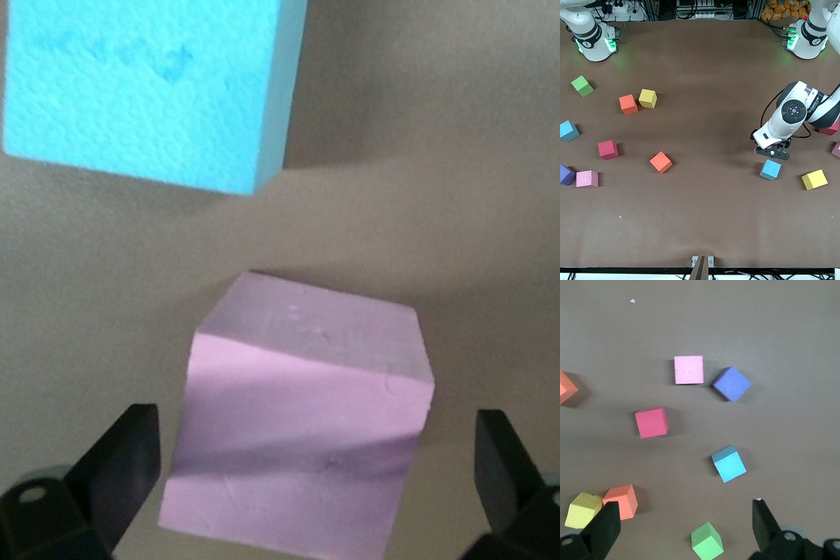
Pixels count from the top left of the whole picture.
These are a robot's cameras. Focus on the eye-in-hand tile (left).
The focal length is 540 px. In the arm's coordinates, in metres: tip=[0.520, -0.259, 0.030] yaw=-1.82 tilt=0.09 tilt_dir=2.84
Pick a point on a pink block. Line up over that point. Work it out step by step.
Pink block: at (298, 428)
Where the gripper would land: (317, 436)
Offset right in the picture ≈ -0.003 m
Offset up in the picture ≈ 0.015 m
Picture right, in the arm's axes = (cos(yaw), sin(yaw)) = (cos(-1.82), sin(-1.82)) = (-0.247, -0.969)
Picture up, in the arm's axes = (-sin(yaw), cos(yaw)) = (0.969, -0.247)
Move = offset right * picture right + offset up * picture up = -0.003 * (-0.247, -0.969) + 0.015 * (0.969, -0.247) = (0.015, -0.001) m
Target = tip + move = (0.520, -0.259) + (0.015, -0.001) = (0.535, -0.260) m
Length of the move = sqrt(0.015^2 + (-0.001)^2) = 0.015 m
Lined up already (within 0.02 m)? 0.015 < 0.02, so yes
